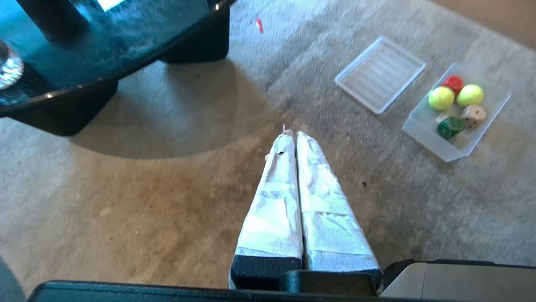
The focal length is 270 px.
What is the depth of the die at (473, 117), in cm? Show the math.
Physical span ≈ 6.2 cm
Endpoints: (468, 106), (478, 125)
Apparent span = sqrt((478 - 468)^2 + (125 - 106)^2) = 21 px
Depth = focal length * physical span / apparent span = 270 * 6.2 / 21 = 79.7 cm
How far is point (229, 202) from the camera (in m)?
0.739
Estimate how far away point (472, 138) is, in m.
0.798
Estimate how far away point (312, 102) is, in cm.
85.7
